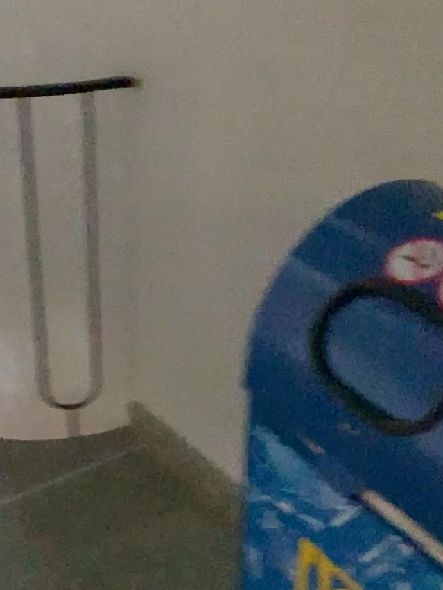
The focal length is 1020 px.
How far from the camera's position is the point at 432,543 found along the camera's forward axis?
978 mm

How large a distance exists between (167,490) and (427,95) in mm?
1198

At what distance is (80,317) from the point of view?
2.88 m

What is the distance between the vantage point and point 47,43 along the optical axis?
2.58 metres

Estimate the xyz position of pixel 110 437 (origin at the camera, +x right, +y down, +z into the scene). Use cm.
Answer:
(-29, 37, 263)

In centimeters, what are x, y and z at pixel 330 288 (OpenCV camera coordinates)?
(12, -1, 111)

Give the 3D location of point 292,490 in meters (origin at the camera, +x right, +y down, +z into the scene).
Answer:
(0.08, 0.22, 1.16)

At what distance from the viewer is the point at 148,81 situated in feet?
7.46

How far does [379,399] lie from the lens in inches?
40.6

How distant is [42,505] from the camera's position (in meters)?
2.38

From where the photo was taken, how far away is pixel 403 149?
5.53 feet

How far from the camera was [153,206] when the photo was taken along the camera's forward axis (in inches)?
92.8

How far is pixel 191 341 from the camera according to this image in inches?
94.3
